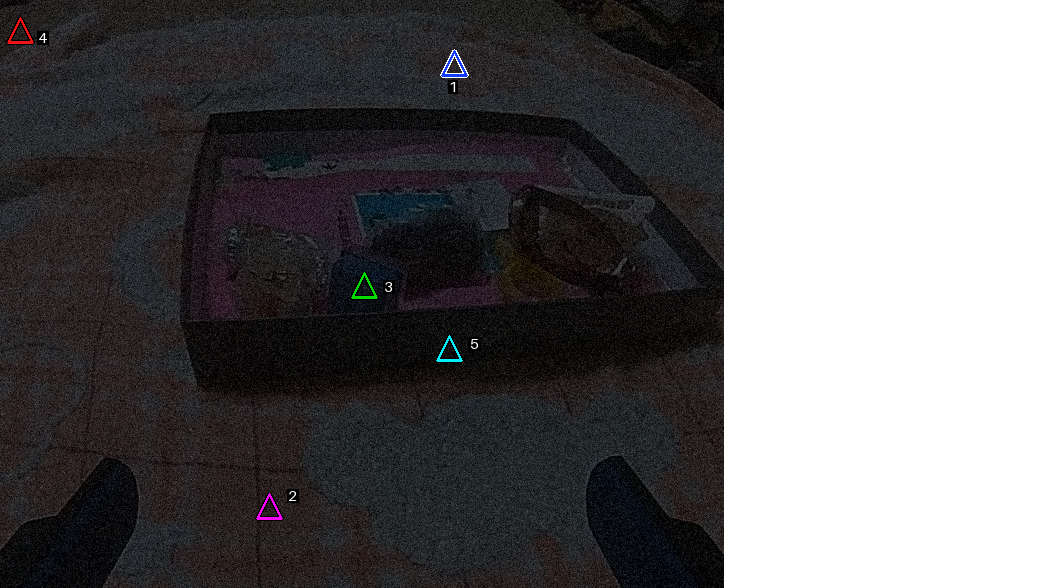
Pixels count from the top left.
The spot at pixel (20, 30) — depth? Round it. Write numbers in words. eighty-six centimetres
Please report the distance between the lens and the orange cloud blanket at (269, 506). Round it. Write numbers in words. twenty-one centimetres
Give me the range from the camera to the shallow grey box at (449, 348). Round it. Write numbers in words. twenty-six centimetres
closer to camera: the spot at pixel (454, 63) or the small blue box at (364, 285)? the small blue box at (364, 285)
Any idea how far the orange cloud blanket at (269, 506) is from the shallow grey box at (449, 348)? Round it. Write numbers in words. eleven centimetres
